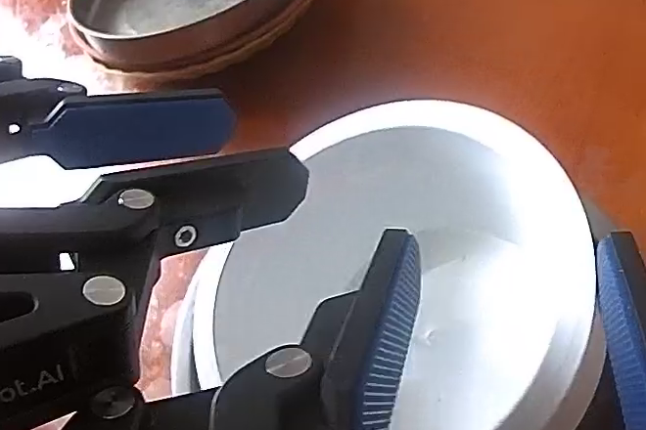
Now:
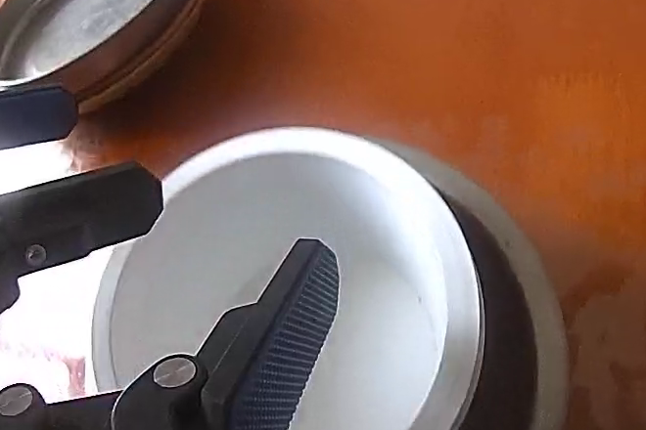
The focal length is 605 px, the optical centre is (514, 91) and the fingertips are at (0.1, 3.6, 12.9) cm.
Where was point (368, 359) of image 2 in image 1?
[454, 354]
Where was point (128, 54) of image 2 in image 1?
[238, 31]
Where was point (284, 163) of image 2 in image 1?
[407, 140]
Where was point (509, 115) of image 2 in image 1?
[610, 146]
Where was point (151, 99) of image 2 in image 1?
[252, 77]
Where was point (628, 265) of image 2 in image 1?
out of view
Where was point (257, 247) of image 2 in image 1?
[361, 236]
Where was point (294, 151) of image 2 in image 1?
[421, 127]
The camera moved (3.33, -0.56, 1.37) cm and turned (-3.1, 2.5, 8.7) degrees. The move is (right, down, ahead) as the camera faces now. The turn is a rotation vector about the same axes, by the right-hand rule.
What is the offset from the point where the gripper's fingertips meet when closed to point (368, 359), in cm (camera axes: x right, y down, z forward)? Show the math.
Match in image 1: (454, 354)
Lens distortion: too large to triangulate
Depth by eye ≈ 17.4 cm
Right of the camera ≈ -4.6 cm
Down from the camera ≈ 8.5 cm
From the fingertips = (right, down, depth) - fingertips = (-4.6, 8.5, 17.4) - (0.1, 3.6, 12.9) = (-4.7, 4.9, 4.5) cm
If I closed now, would that point be between the fingertips? no
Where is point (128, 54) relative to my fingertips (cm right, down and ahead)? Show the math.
Match in image 1: (238, 31)
Lens distortion: too large to triangulate
Depth by eye ≈ 23.1 cm
Right of the camera ≈ -17.3 cm
Down from the camera ≈ -1.7 cm
From the fingertips = (right, down, depth) - fingertips = (-17.3, -1.7, 23.1) - (0.1, 3.6, 12.9) = (-17.4, -5.3, 10.2) cm
If I closed now, would that point be between the fingertips? no
